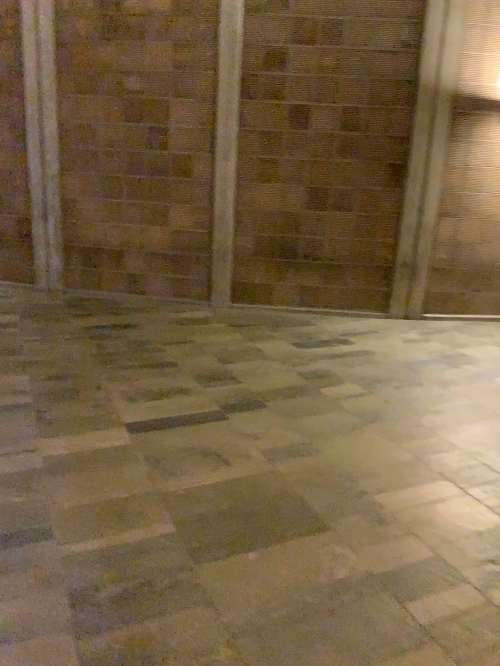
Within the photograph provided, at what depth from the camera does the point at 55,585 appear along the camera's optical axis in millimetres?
1918

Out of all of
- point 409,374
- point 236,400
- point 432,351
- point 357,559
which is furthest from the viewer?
point 432,351

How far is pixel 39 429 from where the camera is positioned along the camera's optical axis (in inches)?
120

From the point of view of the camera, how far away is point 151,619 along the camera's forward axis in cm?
180

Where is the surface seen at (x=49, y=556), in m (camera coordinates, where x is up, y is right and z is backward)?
(-0.86, -0.74, -2.06)

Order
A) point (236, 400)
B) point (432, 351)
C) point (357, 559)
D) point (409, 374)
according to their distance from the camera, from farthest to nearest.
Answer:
point (432, 351) → point (409, 374) → point (236, 400) → point (357, 559)

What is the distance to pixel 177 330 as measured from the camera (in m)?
4.94

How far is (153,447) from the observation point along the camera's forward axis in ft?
9.58

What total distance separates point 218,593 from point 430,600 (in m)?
0.73

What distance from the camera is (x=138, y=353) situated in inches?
170

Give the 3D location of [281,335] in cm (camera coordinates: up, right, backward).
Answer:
(-9, 29, -491)

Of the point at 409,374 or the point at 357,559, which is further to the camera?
the point at 409,374

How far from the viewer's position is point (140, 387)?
371cm

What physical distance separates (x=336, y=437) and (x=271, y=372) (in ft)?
3.49

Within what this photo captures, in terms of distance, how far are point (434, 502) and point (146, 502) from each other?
4.26ft

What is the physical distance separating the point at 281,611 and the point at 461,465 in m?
1.42

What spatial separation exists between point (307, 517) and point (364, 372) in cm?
196

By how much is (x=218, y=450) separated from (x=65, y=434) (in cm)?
85

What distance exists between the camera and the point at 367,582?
2.00m

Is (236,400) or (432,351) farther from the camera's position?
(432,351)

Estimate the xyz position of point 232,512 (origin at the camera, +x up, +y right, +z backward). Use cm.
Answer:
(-80, -7, -238)

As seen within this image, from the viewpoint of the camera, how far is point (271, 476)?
2689 millimetres
